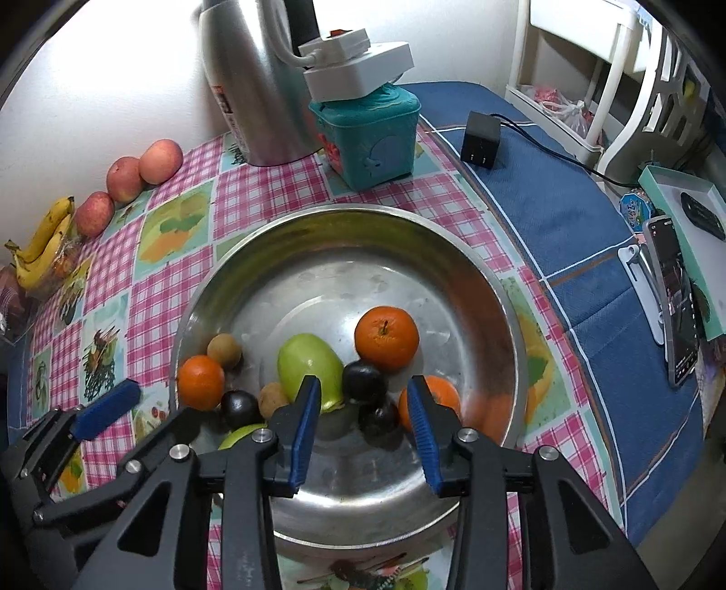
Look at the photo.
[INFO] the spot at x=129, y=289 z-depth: 23.3 centimetres
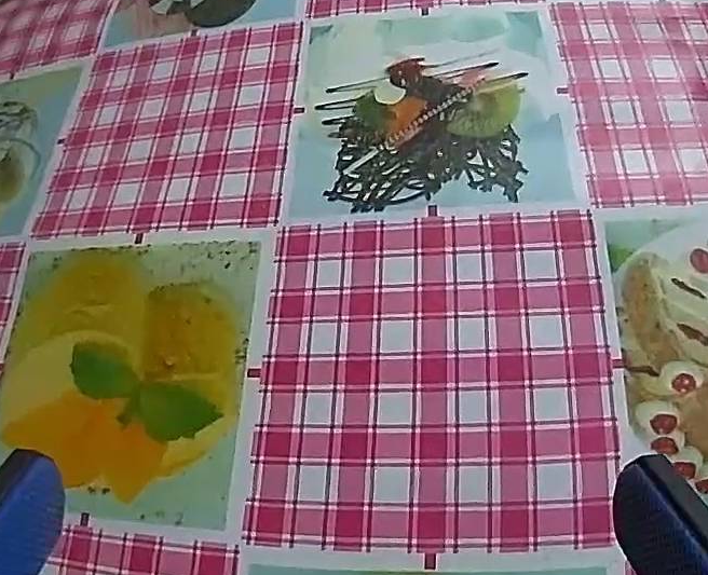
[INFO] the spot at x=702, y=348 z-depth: 20.7 centimetres
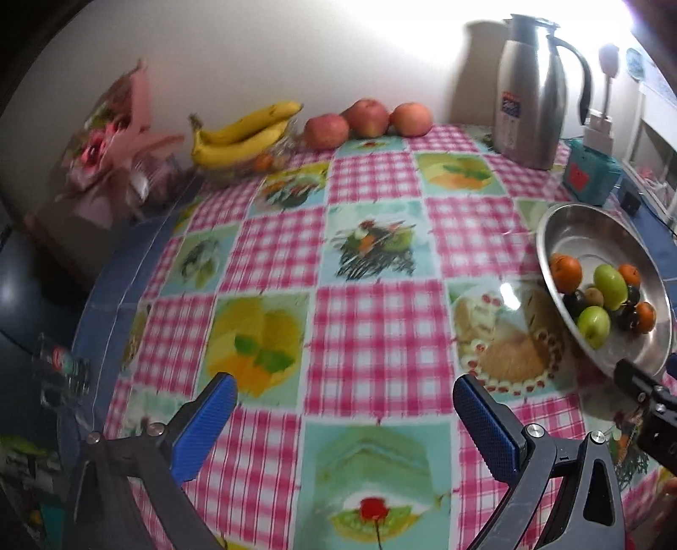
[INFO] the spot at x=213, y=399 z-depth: 8.4 centimetres
